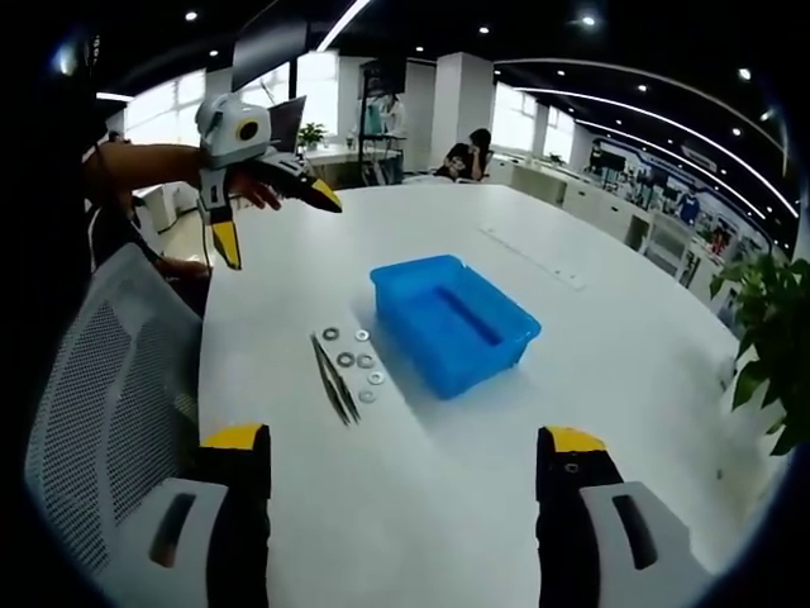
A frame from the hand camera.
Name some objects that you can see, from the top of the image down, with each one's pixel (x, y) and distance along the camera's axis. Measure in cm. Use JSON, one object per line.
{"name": "black monitor", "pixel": [285, 118], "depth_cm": 73.7}
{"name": "green potted plant", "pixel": [311, 134], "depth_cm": 261.2}
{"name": "black monitor", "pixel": [608, 160], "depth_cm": 288.5}
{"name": "white cabinet", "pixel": [614, 215], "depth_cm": 175.5}
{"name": "blue plastic bin", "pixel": [458, 329], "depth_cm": 31.3}
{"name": "metal washer", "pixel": [365, 360], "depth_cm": 27.1}
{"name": "metal tweezers", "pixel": [339, 395], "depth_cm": 23.4}

